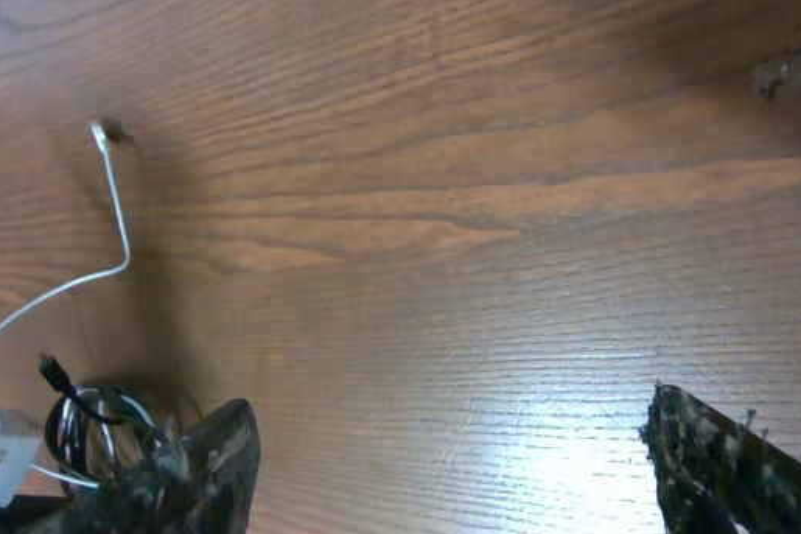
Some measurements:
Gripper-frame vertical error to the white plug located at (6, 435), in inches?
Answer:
4.5 inches down
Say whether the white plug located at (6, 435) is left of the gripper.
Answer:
yep
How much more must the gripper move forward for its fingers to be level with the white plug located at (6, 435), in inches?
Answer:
4.8 inches
